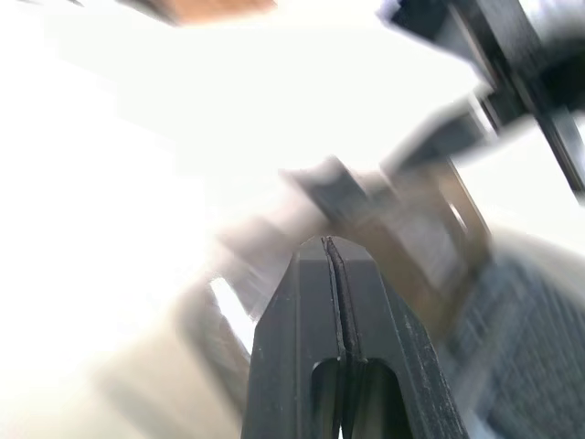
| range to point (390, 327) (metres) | 0.063 |
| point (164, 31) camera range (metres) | 0.405 |
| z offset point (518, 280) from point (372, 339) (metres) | 0.144 |
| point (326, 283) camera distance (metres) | 0.070 |
